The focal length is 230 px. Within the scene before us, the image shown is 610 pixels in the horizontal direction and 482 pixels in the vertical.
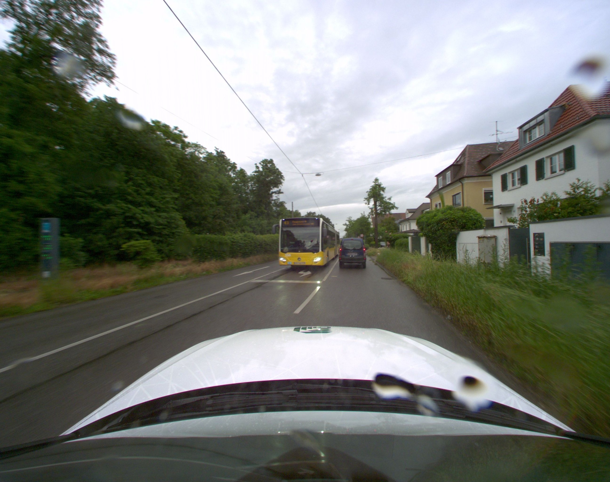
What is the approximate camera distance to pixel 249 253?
18.4 m

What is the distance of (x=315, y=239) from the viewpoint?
13498 millimetres

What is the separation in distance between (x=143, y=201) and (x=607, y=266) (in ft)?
68.1

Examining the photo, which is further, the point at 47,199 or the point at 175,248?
the point at 175,248

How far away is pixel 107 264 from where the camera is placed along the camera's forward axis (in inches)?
522

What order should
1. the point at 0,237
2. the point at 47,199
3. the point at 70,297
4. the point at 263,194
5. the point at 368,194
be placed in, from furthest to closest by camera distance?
the point at 263,194 > the point at 368,194 > the point at 47,199 > the point at 0,237 > the point at 70,297

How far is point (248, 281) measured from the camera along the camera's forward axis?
8.77 meters

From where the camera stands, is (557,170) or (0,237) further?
(557,170)

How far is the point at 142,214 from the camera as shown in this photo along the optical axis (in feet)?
46.3

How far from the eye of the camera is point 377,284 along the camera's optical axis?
7.79 metres

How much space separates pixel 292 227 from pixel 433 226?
848 cm

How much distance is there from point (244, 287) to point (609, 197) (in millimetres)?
15081

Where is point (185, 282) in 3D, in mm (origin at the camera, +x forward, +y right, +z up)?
(9257, -5006, -1713)

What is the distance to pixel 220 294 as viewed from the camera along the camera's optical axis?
6691 mm

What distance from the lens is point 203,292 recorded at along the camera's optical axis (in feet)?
23.0

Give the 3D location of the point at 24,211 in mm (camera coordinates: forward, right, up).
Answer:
(9301, -11591, 1139)

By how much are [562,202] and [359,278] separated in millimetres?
9262

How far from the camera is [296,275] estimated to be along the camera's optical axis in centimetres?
1050

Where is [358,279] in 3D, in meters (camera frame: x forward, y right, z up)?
(9.09, 1.96, -1.55)

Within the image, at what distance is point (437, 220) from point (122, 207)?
1853 cm

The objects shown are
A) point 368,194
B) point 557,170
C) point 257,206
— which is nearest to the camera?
point 557,170

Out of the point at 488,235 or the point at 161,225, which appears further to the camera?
the point at 161,225

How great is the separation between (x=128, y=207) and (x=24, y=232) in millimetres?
6229
